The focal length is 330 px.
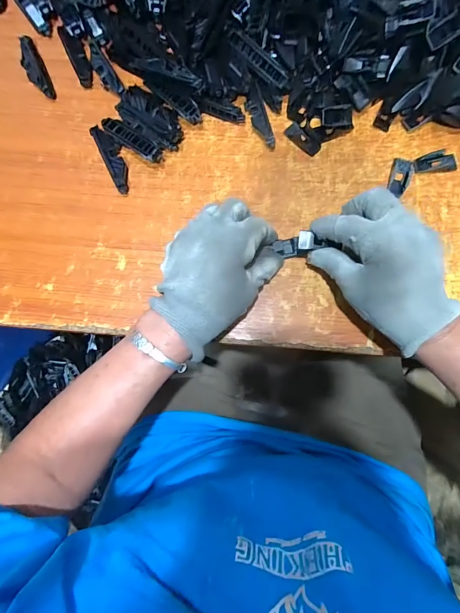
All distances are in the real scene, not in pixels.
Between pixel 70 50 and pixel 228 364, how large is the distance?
1.356 feet

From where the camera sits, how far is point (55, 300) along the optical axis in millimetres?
342

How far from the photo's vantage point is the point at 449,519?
43.3cm

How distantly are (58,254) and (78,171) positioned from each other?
0.097 m

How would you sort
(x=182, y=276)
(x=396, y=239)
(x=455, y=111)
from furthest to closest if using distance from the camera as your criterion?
(x=455, y=111), (x=182, y=276), (x=396, y=239)

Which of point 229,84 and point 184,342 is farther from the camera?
point 229,84

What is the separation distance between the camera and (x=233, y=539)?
0.235 m

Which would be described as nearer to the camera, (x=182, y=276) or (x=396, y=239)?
(x=396, y=239)

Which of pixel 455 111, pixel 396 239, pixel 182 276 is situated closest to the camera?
pixel 396 239

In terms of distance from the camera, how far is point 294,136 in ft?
1.167

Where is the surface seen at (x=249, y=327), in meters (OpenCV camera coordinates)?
(0.019, 0.021, 0.329)

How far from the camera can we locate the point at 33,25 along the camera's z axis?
39.1 cm

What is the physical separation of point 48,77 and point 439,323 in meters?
0.480

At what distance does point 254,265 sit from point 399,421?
0.954ft

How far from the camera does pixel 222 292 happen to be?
27.0 cm

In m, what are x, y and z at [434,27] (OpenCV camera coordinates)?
(0.184, -0.251, 0.297)

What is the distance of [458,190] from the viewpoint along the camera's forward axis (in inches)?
13.38

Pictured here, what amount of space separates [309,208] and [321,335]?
5.20 inches

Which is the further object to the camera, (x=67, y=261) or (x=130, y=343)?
(x=67, y=261)

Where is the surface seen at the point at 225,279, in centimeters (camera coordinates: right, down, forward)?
(-0.3, -2.2, 26.9)

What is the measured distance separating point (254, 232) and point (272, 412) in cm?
23.9

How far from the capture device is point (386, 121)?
35.4cm

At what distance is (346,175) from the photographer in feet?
1.149
